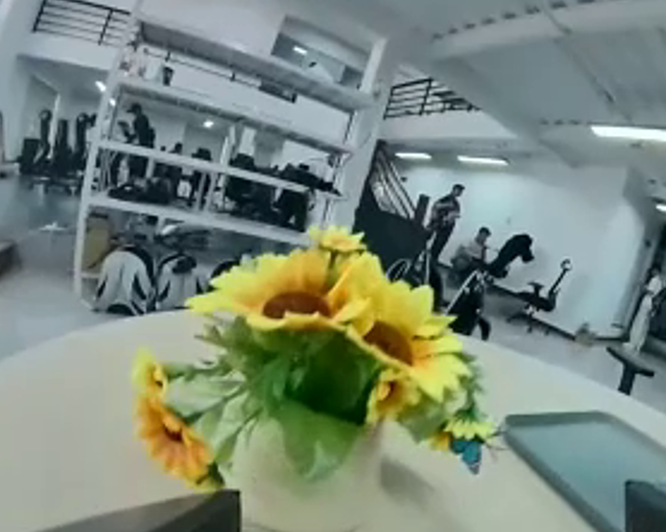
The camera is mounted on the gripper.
Operator: i need the depth for pixel (137, 298)
Give it in centimeters. A rough figure will do. Leave out the unit.
Robot: 225
Operator: Pixel (192, 348) vs pixel (247, 504): how much deeper into the scene is the first? Give it in centimeters. A rough figure will do. Leave out the unit.
Robot: 25
Operator: How far is it from pixel (192, 348) over to pixel (317, 528)? Give it in centimeters. A rough figure will do. Leave out the unit.
Robot: 31
